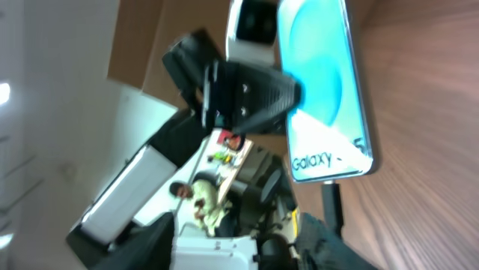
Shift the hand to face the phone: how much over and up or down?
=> right 5.2 centimetres / up 1.0 centimetres
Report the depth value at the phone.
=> approximately 13.1 centimetres
